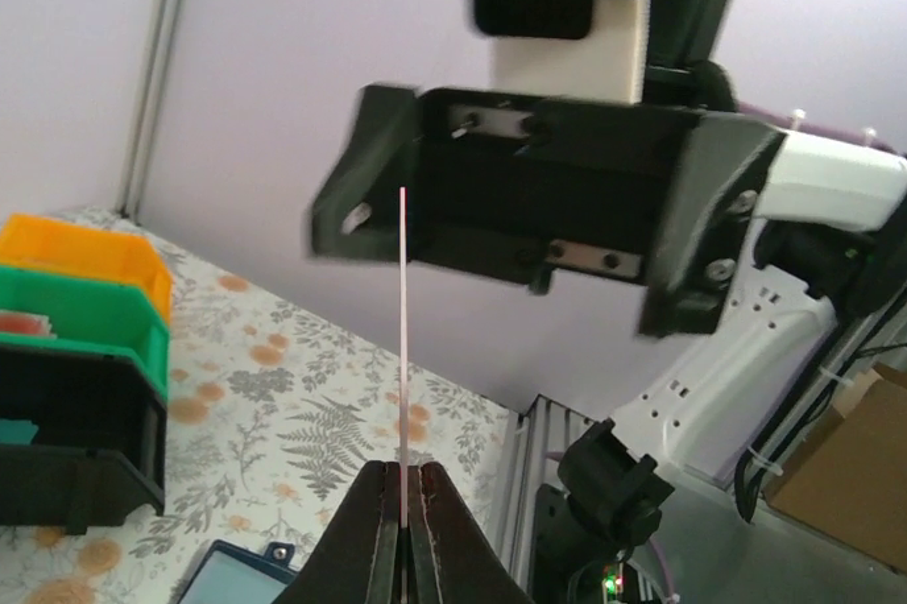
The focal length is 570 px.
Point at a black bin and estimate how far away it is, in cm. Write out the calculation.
Position in the image: (71, 479)
Edge pixels: (9, 344), (9, 525)
Apparent size = 525 − 344 = 181 px
True size ≈ 13.4 cm
Distance = focal length × true size / apparent size = 570 × 13.4 / 181 = 42.2 cm
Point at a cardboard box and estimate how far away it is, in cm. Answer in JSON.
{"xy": [862, 485], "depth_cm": 74.1}
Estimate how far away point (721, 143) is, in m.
0.154
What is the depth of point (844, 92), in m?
0.607
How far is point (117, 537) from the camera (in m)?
0.421
